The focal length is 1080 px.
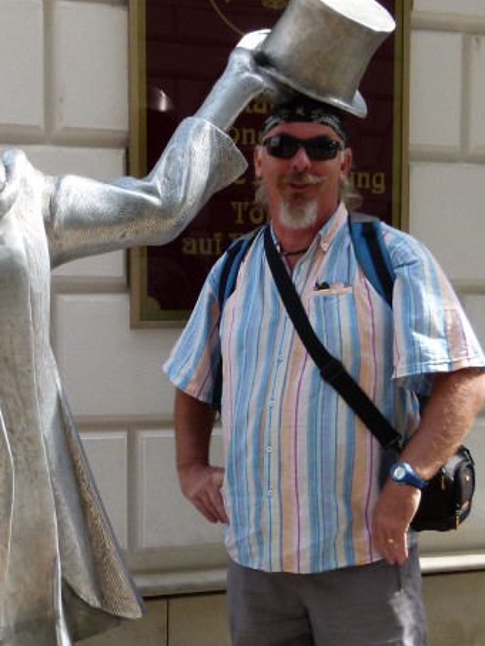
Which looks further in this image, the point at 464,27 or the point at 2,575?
the point at 464,27

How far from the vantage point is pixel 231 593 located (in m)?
2.67

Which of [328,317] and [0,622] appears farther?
[328,317]

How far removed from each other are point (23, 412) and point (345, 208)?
95cm

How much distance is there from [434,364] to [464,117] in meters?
1.78

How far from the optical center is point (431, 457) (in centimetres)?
230

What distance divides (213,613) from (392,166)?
1579mm

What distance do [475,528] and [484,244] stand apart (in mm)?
979

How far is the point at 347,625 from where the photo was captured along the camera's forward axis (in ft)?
7.91

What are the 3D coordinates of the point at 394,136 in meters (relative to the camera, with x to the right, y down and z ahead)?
(0.49, -0.60, 3.70)

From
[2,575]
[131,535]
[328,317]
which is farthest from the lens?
[131,535]

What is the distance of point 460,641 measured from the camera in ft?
12.4

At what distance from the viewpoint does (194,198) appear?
2.31 meters

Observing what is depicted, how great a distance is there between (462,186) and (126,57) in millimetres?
1235

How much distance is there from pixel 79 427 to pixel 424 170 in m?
1.45

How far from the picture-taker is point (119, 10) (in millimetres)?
3389

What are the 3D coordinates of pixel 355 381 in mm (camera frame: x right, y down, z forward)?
(245, 130, 2403)

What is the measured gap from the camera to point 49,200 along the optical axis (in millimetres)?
2216

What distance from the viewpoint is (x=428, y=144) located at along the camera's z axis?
380 centimetres

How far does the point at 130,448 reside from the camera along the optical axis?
3.38 metres

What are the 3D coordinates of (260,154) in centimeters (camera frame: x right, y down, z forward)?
(4, -37, 250)

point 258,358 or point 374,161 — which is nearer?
point 258,358

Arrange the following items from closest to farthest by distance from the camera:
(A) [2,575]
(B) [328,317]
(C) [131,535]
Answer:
1. (A) [2,575]
2. (B) [328,317]
3. (C) [131,535]
